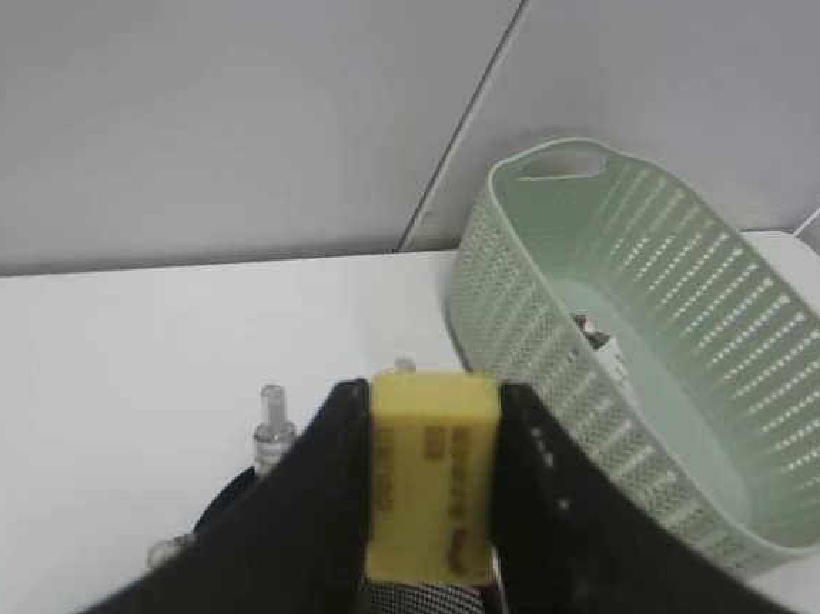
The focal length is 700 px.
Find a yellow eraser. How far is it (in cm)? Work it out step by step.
Pixel: (431, 487)
Edge pixels: (429, 583), (436, 372)
Apparent size = sqrt((436 - 429)^2 + (583 - 372)^2) = 211 px
Actual size: about 3.3 cm
Depth = focal length * actual size / apparent size = 700 * 3.3 / 211 = 10.9 cm
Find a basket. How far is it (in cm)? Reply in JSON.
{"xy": [645, 359], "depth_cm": 41.4}
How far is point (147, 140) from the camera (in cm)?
29.8
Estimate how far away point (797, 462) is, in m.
0.351
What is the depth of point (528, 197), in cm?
38.2
